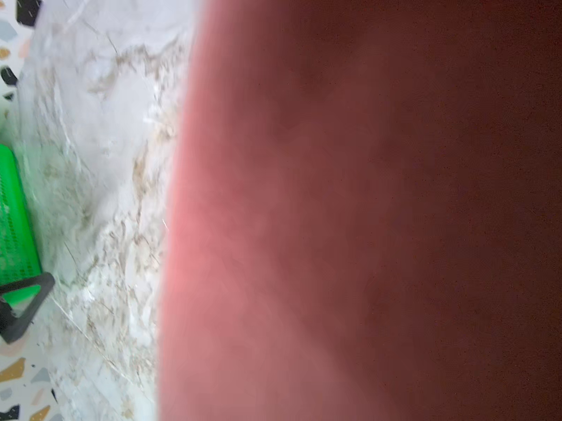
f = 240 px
Camera-to-point at (190, 122) range?
Options: 14 in | 22 in | 34 in | 9 in
9 in
For this image, determine the depth of the point at (8, 293).
Options: 20 in | 9 in | 4 in
9 in
Would you say the point at (125, 84) lies more than 20 in from where the camera is?
Options: No | Yes
No
Roughly how far is the point at (68, 85) from the point at (122, 24) in the actual scene?
Options: 9 in | 6 in
6 in
